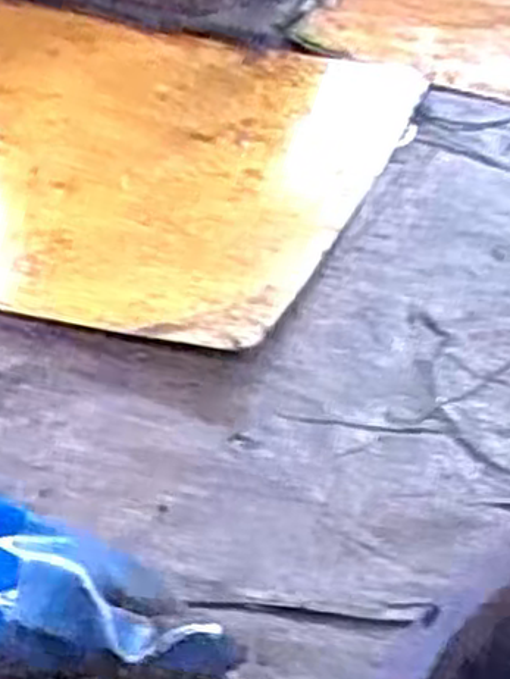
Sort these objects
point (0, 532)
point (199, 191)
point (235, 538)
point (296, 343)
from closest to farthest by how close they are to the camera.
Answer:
1. point (0, 532)
2. point (235, 538)
3. point (296, 343)
4. point (199, 191)

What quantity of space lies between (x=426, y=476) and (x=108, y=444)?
24.7 centimetres

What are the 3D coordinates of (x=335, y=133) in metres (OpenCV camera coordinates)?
(0.088, -0.226, 1.234)

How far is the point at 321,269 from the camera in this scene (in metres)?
1.02

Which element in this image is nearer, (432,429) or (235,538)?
(235,538)

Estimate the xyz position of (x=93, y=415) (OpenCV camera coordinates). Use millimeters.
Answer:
(-128, 60, 836)

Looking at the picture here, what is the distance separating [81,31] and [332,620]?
97.2cm

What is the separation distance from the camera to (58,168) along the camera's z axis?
1.14 metres

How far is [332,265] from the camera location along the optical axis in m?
1.03

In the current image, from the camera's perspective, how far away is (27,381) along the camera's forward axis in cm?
85.8

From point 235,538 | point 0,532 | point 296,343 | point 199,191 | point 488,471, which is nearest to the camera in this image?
point 0,532

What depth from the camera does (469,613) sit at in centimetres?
62.6

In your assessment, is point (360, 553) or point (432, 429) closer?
point (360, 553)

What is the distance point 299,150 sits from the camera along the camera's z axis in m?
1.20

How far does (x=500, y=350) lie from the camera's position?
0.95 metres

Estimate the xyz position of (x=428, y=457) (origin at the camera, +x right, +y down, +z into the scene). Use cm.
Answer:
(13.5, 9.3, 83.3)

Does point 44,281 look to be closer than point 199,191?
Yes

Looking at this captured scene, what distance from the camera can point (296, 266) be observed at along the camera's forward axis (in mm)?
983

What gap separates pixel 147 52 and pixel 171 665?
1.13 meters

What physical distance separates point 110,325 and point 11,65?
570 millimetres

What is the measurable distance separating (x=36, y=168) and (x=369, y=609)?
0.64 metres

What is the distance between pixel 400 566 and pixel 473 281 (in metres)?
0.37

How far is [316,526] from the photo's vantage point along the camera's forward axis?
75.9 centimetres
